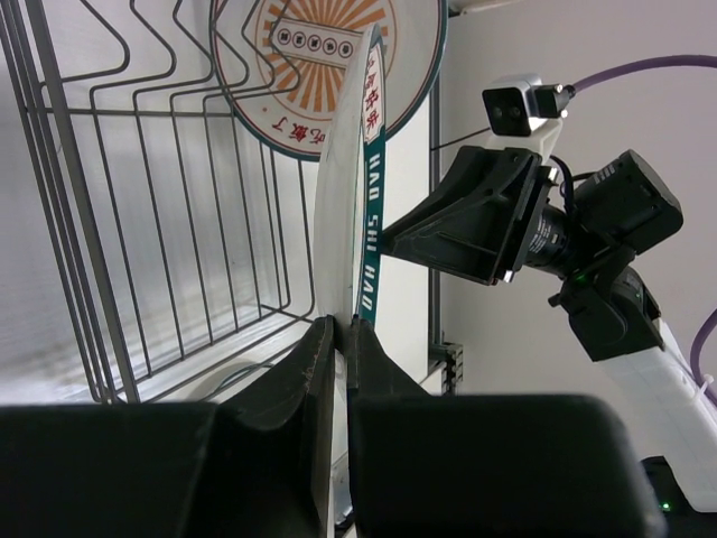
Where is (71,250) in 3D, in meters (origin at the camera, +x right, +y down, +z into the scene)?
(-0.196, -0.013, 0.292)

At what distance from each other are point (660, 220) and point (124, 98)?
41.1 cm

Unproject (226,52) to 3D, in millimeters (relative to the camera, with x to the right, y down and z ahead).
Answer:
(-114, -182, 365)

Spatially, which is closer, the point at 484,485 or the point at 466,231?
the point at 484,485

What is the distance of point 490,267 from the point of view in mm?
321

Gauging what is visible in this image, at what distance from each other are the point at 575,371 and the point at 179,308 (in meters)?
0.852

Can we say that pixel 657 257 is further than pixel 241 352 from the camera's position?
Yes

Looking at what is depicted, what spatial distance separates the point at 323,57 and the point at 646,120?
2.351 feet

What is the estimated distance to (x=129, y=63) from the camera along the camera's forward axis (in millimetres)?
313

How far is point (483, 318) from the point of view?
1.029 m

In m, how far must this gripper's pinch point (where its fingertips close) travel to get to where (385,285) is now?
0.546

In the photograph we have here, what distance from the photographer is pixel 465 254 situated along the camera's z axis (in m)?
0.317

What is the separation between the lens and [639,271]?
82.8cm

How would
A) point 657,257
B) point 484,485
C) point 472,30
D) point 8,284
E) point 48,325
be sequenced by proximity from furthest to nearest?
point 472,30, point 657,257, point 48,325, point 8,284, point 484,485

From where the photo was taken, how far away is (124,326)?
0.327 meters

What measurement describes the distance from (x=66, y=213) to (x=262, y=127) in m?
0.168

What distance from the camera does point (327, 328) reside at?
0.127m

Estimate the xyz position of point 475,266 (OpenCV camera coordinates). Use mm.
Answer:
(83, -2, 322)

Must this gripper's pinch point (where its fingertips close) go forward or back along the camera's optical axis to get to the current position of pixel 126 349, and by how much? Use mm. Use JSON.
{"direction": "forward", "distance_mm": 168}

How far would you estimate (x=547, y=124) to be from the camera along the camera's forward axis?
33.6cm

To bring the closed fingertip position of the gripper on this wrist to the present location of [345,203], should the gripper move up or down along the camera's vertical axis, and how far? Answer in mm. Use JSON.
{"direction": "up", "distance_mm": 39}

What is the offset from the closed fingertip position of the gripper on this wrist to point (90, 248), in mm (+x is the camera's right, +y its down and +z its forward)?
(-177, -33, 144)

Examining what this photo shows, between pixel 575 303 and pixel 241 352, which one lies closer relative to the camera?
pixel 575 303

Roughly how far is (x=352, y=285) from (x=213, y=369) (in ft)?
1.024

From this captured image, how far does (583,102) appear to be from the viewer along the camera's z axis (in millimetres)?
851

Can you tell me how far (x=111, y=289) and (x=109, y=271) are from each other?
1.4 cm

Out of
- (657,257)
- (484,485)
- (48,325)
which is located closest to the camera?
(484,485)
